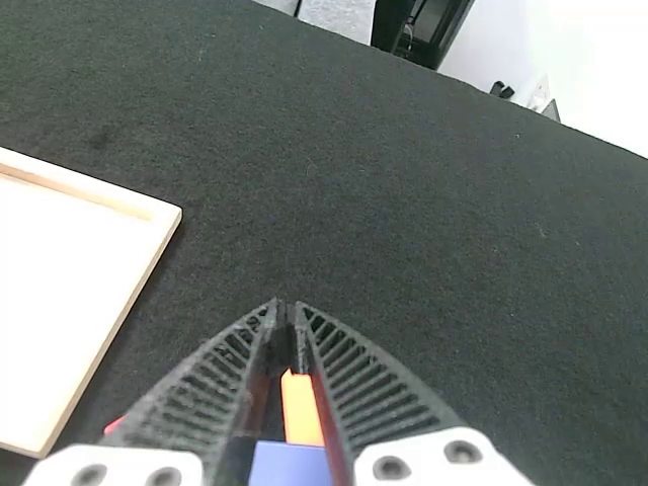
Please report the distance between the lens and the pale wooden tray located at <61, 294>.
18.7 cm
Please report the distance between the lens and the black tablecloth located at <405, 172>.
29.3 cm
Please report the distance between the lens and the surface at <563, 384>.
23.2 cm
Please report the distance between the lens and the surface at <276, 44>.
33.6 cm
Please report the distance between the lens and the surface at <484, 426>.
20.7 cm
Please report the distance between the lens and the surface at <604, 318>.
26.7 cm
